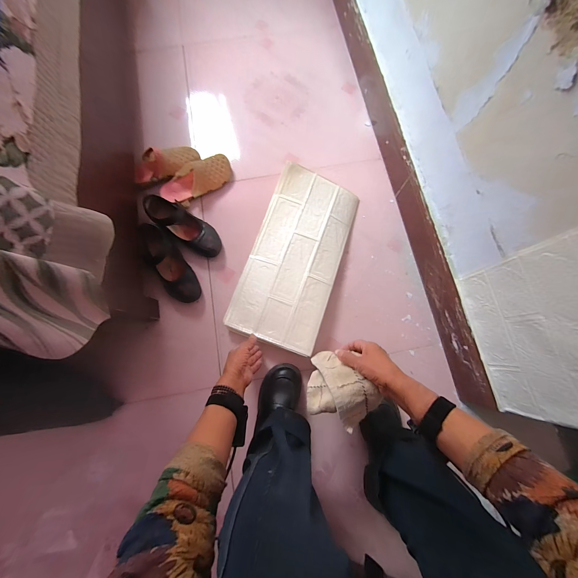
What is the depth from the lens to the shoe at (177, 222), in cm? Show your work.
Edge pixels: (144, 197), (220, 251)
Actual size parallel to the image plane ≈ 27.3 cm
Size in pixels = sqrt((220 - 144)^2 + (251 - 197)^2) = 93 px
Focal length ≈ 250 px
Depth = focal length * actual size / size in pixels = 250 * 27.3 / 93 = 73.4 cm
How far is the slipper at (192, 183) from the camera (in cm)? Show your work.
Edge pixels: (162, 197), (229, 162)
Actual size parallel to the image plane ≈ 23.5 cm
Size in pixels = sqrt((229 - 162)^2 + (197 - 162)^2) = 76 px
Depth = focal length * actual size / size in pixels = 250 * 23.5 / 76 = 77.3 cm
